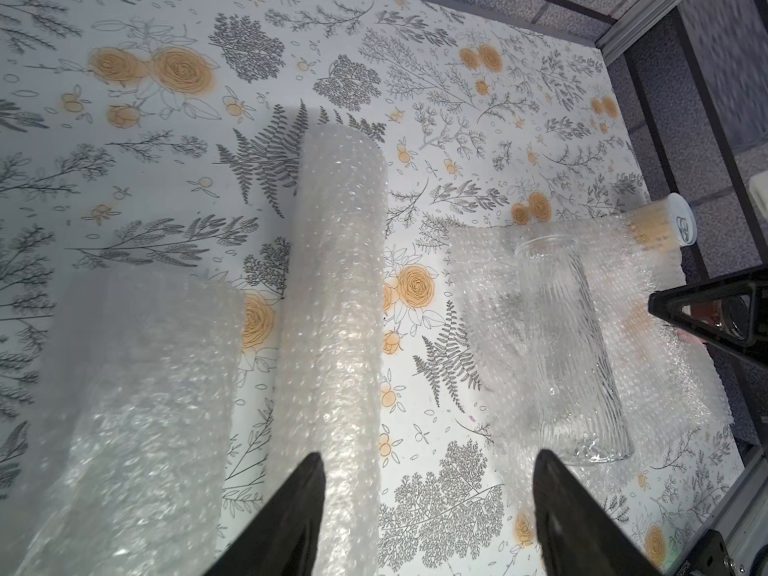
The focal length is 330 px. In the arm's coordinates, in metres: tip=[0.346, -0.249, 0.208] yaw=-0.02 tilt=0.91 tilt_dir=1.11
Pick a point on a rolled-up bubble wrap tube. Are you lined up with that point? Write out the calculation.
Rolled-up bubble wrap tube: at (336, 289)
Where the gripper would land if it went straight down: (324, 429)
Error right in the image ~ -0.001 m
Error up in the image ~ 0.080 m
Image right, in the arm's axes = (cos(yaw), sin(yaw)) = (cos(-0.02), sin(-0.02)) = (1.000, -0.020)
Image up, in the arm's axes = (-sin(yaw), cos(yaw)) = (0.020, 1.000)
Move = error right * image right + error up * image up = -0.001 * (1.000, -0.020) + 0.080 * (0.020, 1.000) = (0.001, 0.080) m
New position = tip + move = (0.346, -0.249) + (0.001, 0.080) = (0.347, -0.169) m
Length of the move = sqrt(0.001**2 + 0.080**2) = 0.080 m
Lined up (within 0.02 m)? 0.080 >= 0.02, so no
